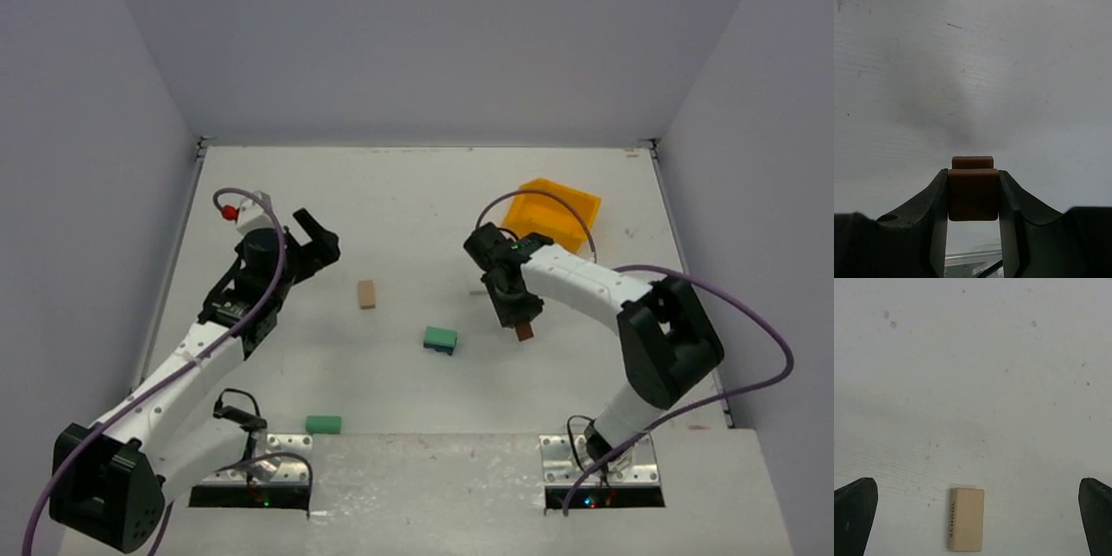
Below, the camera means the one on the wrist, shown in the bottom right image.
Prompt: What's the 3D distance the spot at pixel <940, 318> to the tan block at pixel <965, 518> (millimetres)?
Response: about 213 millimetres

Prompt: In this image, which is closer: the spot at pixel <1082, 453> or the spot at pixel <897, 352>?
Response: the spot at pixel <897, 352>

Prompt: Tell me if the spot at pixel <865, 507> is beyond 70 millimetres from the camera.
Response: yes

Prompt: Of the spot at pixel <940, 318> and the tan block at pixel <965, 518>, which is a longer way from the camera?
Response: the spot at pixel <940, 318>

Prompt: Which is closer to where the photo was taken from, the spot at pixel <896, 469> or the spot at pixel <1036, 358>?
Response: the spot at pixel <896, 469>

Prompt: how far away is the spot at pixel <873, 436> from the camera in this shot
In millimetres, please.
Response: about 311 millimetres

